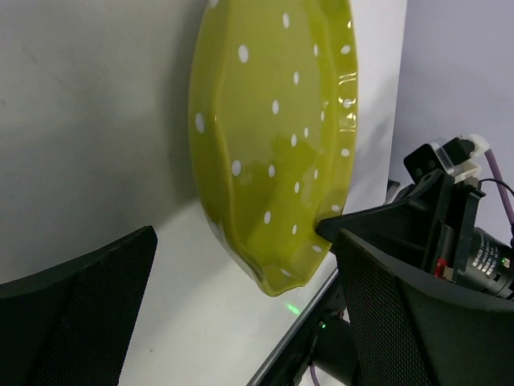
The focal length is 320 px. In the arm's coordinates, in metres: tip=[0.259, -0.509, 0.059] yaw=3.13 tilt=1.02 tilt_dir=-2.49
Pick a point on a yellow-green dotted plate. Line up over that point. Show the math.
Yellow-green dotted plate: pixel (274, 88)
Going straight down, the gripper lands at: (187, 212)
Offset right in the image: about 0.057 m
Offset up in the image: about 0.065 m
Image right, in the arm's axes = (cos(yaw), sin(yaw)) = (cos(3.13), sin(3.13)) = (-1.000, 0.012)
Image up, in the arm's axes = (-sin(yaw), cos(yaw)) = (-0.012, -1.000)
Move = offset right * image right + offset up * image up = 0.057 * (-1.000, 0.012) + 0.065 * (-0.012, -1.000) = (-0.058, -0.064) m
Goal = tip + move = (0.259, -0.509) + (-0.058, -0.064) = (0.201, -0.573) m
Distance to move = sqrt((-0.058)^2 + (-0.064)^2) = 0.086 m
Lined up before the move (within 0.02 m)? 0.086 >= 0.02, so no
